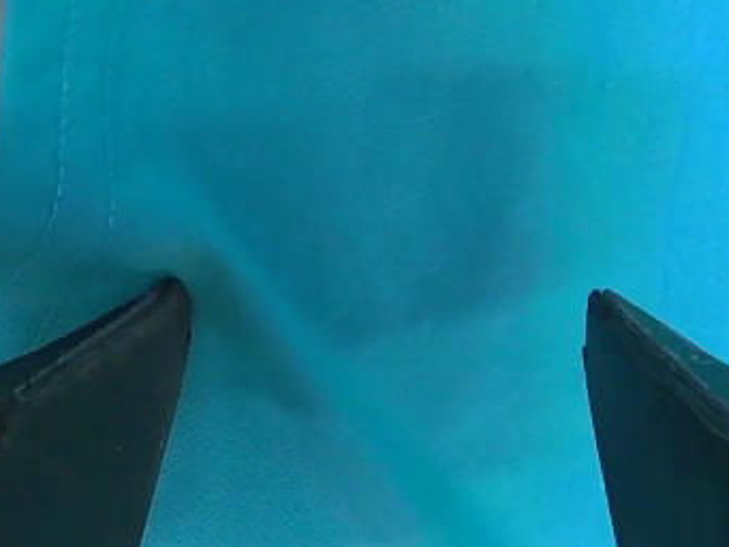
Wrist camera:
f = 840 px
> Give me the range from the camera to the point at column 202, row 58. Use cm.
It's 14 cm away.
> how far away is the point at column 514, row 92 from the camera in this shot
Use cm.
About 16 cm from the camera.
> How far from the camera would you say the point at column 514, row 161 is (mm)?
169 mm.
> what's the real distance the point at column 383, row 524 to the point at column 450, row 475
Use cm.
2 cm or so.
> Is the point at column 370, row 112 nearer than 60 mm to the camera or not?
No.
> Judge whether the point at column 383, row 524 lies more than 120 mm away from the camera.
Yes.
